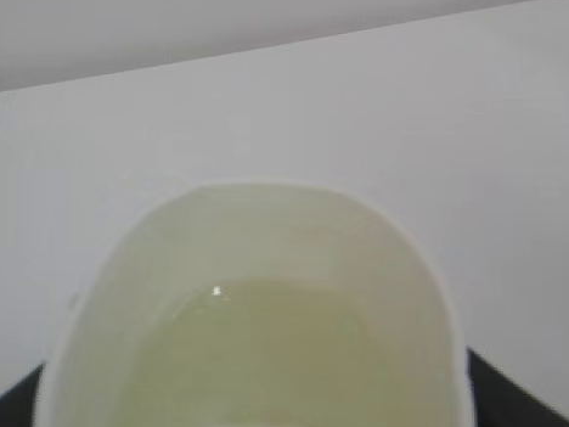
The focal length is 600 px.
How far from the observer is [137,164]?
0.944ft

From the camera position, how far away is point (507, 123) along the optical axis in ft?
1.067

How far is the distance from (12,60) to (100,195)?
0.144 m

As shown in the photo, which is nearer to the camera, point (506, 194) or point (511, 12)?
point (506, 194)

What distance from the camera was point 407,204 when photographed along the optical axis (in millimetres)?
267

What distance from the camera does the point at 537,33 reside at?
1.397 feet

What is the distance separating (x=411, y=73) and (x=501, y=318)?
20.0 cm

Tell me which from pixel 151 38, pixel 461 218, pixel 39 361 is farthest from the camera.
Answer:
pixel 151 38

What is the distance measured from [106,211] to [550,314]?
7.07 inches

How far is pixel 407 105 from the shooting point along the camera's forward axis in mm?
341

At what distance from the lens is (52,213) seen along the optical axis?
25.6cm

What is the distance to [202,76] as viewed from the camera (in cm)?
36.4

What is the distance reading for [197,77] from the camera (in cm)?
36.3

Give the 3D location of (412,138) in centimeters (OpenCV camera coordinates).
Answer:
(6.6, -3.9, 31.2)

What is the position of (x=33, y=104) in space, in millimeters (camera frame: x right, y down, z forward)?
(-142, -62, 332)

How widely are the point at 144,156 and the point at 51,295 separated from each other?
0.318 ft

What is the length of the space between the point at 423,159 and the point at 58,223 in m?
0.173

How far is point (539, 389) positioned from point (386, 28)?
0.982 feet

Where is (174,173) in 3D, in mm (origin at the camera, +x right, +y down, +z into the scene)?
(-53, -19, 283)

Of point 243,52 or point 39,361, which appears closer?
point 39,361

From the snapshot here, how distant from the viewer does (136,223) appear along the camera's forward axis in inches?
9.51

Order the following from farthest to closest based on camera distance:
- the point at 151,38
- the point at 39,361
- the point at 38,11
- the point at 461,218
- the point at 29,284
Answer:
1. the point at 151,38
2. the point at 38,11
3. the point at 461,218
4. the point at 29,284
5. the point at 39,361

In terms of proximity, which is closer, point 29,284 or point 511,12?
point 29,284
